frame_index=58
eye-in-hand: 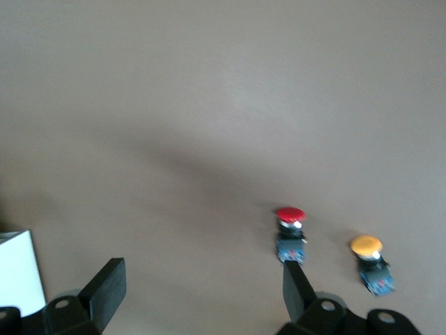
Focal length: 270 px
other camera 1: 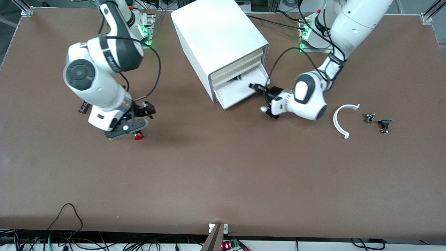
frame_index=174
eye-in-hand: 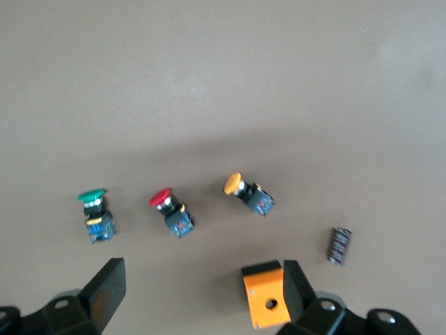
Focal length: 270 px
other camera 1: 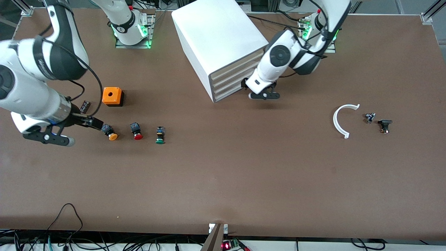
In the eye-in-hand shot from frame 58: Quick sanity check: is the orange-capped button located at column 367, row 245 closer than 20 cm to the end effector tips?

No

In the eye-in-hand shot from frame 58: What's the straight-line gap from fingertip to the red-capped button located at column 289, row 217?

About 22.7 cm

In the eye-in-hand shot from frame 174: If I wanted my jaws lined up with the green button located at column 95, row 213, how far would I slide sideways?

Left 18.9 cm

